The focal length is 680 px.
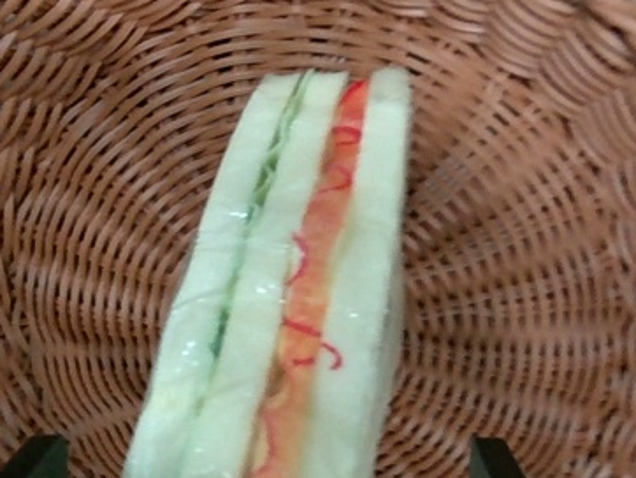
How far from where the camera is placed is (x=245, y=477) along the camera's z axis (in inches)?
5.58

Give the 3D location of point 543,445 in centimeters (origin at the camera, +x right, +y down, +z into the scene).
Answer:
(7.9, 7.2, 23.8)

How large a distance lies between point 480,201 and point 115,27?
12.7cm

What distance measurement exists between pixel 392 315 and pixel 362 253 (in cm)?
2.5

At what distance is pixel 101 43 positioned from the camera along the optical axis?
0.216m

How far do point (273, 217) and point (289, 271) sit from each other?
0.016 metres

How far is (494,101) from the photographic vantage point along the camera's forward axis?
21.0cm

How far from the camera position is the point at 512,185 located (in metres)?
0.214

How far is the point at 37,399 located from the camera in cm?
26.2

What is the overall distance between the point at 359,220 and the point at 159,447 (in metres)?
0.069

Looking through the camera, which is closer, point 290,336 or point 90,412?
point 290,336

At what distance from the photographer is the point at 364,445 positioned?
0.152m

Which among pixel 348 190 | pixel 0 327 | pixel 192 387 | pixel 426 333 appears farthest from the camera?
pixel 0 327

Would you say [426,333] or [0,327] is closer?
[426,333]

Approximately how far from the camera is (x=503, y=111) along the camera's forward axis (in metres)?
0.210

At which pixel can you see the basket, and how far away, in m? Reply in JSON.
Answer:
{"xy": [21, 202], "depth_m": 0.245}

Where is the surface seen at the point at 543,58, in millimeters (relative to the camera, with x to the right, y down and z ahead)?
(65, -52, 194)

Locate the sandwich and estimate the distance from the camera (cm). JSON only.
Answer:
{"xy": [285, 378], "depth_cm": 15.1}

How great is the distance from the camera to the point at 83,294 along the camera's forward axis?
249 millimetres
